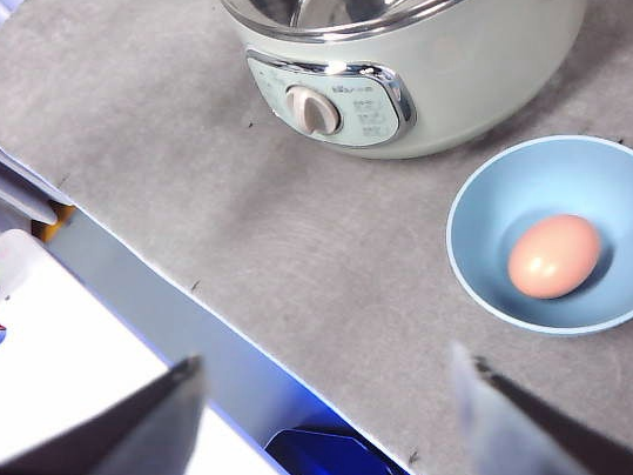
<question>Should the gripper translate right or left in the image frame to increase separation from the lid?</question>
<answer>right</answer>
<question>To land on the lid, should the egg move up or down on screen?</question>
<answer>up</answer>
<question>In image coordinates, must the blue plate at pixel (597,179) move up or down to reach the lid?</question>
<answer>up</answer>
<question>Imagine someone sliding the egg over to the lid. Right or left, in the image?</question>
<answer>left</answer>
